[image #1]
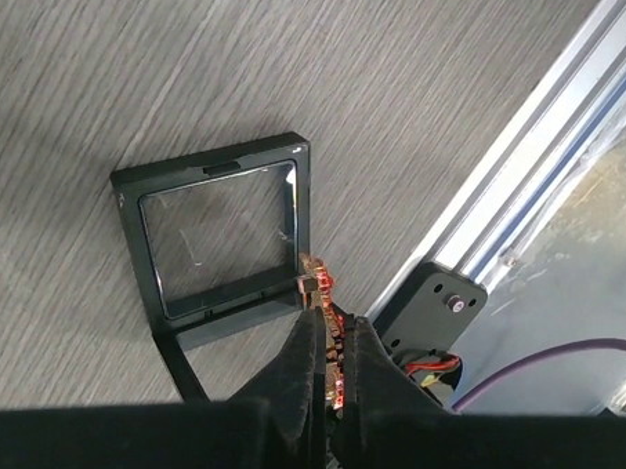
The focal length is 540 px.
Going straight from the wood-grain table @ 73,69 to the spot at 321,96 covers 8.4 cm.
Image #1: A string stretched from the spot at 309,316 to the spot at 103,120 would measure 9.0 cm.
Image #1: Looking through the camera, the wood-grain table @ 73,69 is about 16.0 cm away.
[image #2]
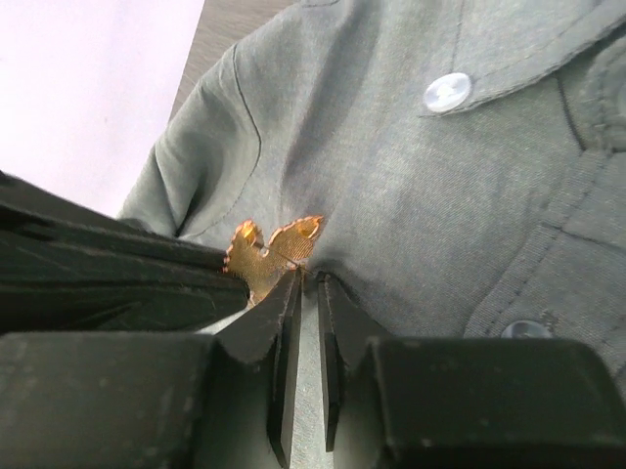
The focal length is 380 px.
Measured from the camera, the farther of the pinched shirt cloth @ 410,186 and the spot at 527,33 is the pinched shirt cloth @ 410,186.
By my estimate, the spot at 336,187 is 14.8 cm from the camera.
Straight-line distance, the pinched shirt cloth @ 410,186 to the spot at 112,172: 46.4 cm.
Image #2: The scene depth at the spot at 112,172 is 47.9 cm.
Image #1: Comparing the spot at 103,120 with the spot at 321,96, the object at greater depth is the spot at 321,96.
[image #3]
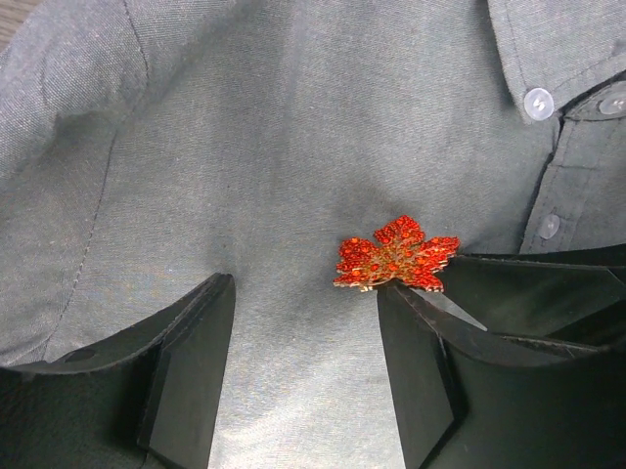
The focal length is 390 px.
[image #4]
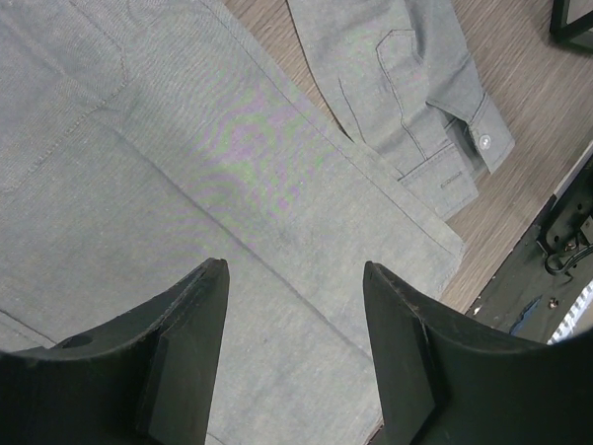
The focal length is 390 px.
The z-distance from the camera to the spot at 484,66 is 30.6 cm.
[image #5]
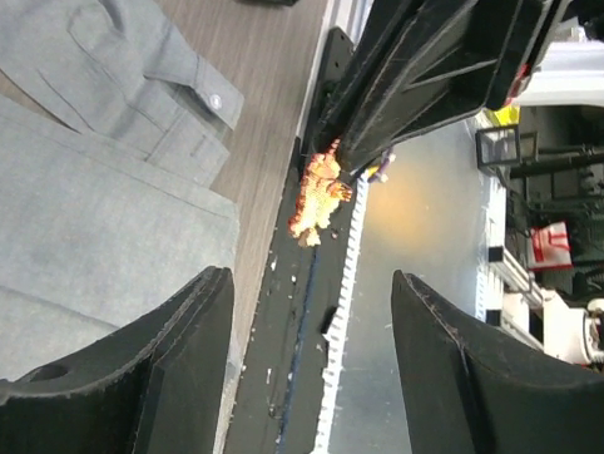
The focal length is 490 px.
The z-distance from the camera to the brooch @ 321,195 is 17.3 cm.
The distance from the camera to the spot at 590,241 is 352.5 cm.
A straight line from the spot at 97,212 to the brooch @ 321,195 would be 19.9 cm long.
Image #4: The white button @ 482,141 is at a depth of 29.5 cm.
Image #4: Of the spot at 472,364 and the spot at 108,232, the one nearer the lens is the spot at 472,364.
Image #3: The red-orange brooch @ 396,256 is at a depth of 15.0 cm.
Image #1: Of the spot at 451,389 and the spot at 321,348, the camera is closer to the spot at 321,348.
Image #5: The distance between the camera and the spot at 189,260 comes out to 36.7 cm.
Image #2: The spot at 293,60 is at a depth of 17.2 cm.
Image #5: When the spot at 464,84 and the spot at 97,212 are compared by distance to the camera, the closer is the spot at 464,84.
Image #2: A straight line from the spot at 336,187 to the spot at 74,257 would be 9.0 cm long.
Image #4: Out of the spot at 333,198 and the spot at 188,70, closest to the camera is the spot at 188,70.
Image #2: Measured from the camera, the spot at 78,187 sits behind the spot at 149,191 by 22.1 cm.
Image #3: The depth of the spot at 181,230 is 14.3 cm.
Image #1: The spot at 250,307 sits 22.7 cm from the camera.
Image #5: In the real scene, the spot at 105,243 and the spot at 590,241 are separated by 392.1 cm, point to point.
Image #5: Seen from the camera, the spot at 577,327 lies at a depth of 97.8 cm.
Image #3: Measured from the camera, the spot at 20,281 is 13.6 cm away.
